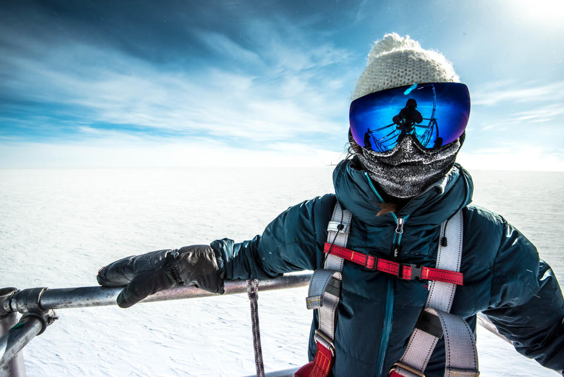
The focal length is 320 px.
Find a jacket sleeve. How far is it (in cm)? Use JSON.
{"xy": [279, 243], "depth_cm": 56.8}
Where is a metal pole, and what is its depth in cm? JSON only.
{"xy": [162, 296], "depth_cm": 56.5}
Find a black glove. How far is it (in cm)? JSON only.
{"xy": [163, 273], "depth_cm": 56.4}
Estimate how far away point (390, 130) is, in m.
0.484
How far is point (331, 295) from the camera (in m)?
0.493
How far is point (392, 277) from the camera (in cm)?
47.5
